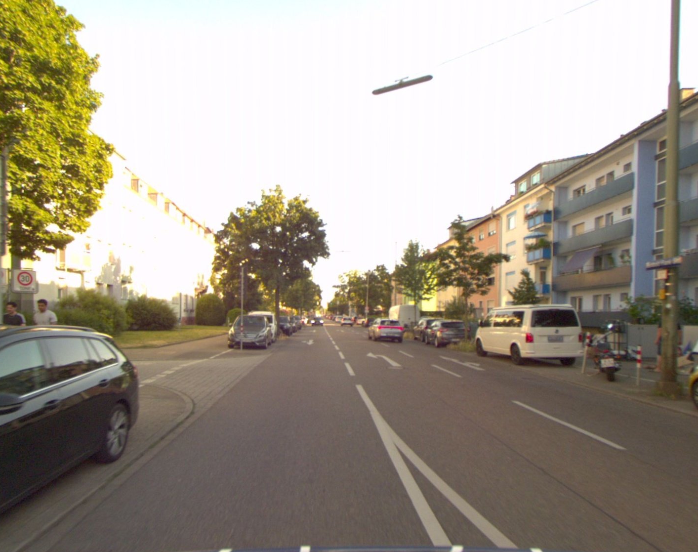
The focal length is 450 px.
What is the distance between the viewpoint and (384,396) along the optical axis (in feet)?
30.0

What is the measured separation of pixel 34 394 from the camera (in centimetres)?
333

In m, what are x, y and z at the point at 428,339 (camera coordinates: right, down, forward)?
(4.43, 3.75, 26.32)

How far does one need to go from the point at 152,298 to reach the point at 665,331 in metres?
30.7

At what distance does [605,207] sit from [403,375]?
27044mm

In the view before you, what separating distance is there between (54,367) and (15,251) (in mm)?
18251

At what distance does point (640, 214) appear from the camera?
28552 mm

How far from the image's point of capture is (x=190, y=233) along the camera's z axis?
48.9 m

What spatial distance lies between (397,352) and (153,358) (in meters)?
10.4

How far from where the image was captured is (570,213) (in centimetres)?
3563

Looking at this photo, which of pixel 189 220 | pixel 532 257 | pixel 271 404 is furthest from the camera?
pixel 189 220

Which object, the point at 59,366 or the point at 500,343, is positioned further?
the point at 500,343

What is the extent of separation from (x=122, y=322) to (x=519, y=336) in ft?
61.8

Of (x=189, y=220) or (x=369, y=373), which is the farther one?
(x=189, y=220)

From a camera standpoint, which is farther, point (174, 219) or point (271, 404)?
point (174, 219)

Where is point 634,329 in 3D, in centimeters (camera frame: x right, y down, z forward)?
(1035, 207, 1760)

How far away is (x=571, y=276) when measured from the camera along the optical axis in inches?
1452

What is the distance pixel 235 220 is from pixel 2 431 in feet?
84.3

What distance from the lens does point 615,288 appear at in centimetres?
3178

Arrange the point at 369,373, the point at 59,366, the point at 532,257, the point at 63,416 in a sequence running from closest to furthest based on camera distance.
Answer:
the point at 63,416, the point at 59,366, the point at 369,373, the point at 532,257

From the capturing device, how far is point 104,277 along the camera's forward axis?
27.6m

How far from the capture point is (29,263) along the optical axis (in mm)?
20521

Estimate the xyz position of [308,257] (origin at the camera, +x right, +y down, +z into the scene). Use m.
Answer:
(-2.68, -1.07, 28.07)
